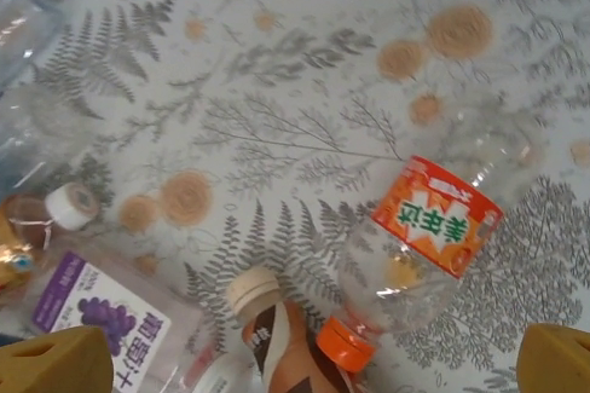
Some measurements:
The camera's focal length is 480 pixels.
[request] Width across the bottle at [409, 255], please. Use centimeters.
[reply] Maybe 5.3cm.
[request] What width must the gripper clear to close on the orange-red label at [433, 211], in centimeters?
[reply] 5.3cm or so.
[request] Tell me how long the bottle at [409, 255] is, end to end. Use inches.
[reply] Probably 6.9in.
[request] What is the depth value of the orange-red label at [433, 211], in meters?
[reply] Maybe 0.231m.
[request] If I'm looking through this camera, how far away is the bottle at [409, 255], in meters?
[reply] Approximately 0.231m.
